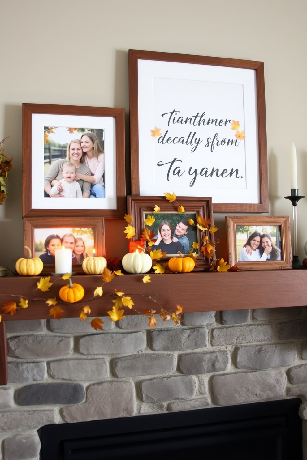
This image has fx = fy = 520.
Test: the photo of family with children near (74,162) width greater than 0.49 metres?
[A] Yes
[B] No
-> [B]
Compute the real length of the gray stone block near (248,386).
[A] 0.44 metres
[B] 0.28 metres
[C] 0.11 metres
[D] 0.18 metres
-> [B]
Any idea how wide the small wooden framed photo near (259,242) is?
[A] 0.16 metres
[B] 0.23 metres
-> [B]
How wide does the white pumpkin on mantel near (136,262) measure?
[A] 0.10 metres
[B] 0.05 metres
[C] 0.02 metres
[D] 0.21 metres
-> [A]
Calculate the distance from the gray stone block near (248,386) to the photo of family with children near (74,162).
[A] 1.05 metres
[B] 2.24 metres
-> [A]
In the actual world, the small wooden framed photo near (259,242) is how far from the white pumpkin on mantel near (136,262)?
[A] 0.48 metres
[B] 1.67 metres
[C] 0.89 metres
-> [A]
